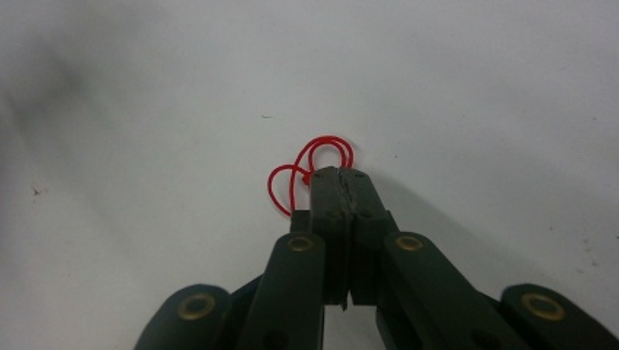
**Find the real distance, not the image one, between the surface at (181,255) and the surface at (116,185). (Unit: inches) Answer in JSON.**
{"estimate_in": 2.1}

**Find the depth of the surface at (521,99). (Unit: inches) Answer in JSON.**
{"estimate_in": 4.0}

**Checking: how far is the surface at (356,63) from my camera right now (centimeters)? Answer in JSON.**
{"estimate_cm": 12.3}

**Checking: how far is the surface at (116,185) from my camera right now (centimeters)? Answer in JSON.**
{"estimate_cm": 14.7}

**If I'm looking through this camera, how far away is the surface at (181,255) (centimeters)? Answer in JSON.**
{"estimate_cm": 12.5}

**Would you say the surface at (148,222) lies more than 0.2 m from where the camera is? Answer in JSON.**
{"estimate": false}

